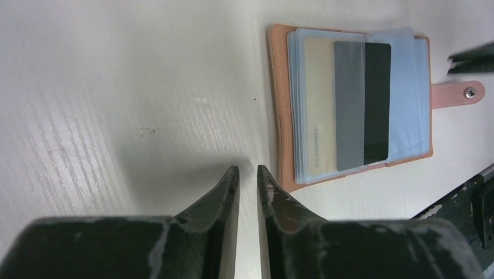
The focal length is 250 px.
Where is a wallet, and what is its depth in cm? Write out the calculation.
Location: (369, 115)
Opposite edges: (374, 32), (383, 166)
Size in the image = √((383 − 374)² + (166 − 32)²) = 134 px
Physical size ≈ 10.0 cm
Depth = focal length × physical size ÷ size in the image = 250 × 10.0 ÷ 134 = 18.7 cm
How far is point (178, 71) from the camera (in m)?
0.134
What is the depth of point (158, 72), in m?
0.130
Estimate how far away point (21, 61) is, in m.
0.107
